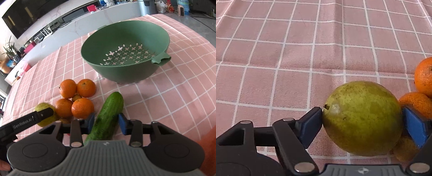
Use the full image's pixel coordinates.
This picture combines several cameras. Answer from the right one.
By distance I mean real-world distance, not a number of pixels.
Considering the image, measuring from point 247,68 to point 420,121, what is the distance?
7.51 inches

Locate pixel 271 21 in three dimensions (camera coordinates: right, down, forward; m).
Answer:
(-0.080, -0.094, 0.267)

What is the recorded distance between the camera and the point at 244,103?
0.196 metres

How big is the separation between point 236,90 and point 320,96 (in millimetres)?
95

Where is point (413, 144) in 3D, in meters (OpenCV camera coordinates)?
(0.076, 0.052, 0.155)

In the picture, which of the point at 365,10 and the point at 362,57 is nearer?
the point at 362,57

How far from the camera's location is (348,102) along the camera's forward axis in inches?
5.25

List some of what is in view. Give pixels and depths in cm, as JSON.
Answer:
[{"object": "pink checked tablecloth", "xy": [283, 19], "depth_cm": 27.0}, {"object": "yellow-green pear", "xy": [362, 118], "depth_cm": 12.8}]

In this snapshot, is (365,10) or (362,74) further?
(365,10)

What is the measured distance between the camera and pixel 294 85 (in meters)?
0.211

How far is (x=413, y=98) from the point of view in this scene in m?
0.166

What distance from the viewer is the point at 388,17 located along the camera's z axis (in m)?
0.289

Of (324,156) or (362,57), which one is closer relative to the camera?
(324,156)

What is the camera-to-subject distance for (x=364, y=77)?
22.0 cm

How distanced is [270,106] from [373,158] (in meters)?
0.112

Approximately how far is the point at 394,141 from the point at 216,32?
0.267 metres

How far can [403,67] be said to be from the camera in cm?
23.1

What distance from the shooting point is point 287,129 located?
9.6 centimetres
